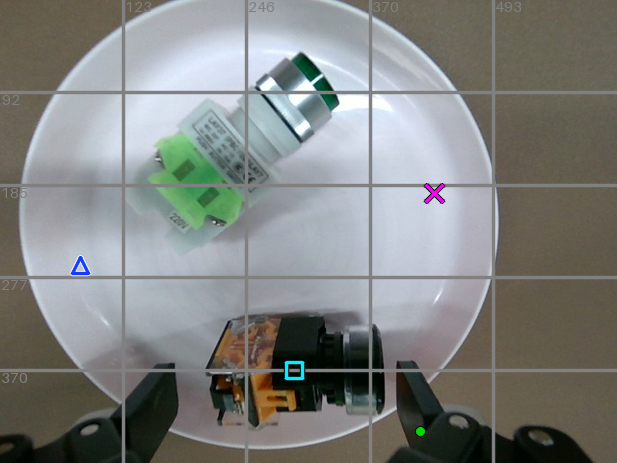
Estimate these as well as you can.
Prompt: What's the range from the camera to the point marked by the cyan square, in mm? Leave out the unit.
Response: 141

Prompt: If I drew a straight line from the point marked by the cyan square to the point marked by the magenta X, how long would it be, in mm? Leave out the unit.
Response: 91

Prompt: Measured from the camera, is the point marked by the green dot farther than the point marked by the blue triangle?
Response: no

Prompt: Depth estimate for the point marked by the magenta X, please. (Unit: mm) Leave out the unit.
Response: 156

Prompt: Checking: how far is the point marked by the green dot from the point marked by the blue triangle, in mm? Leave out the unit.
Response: 144

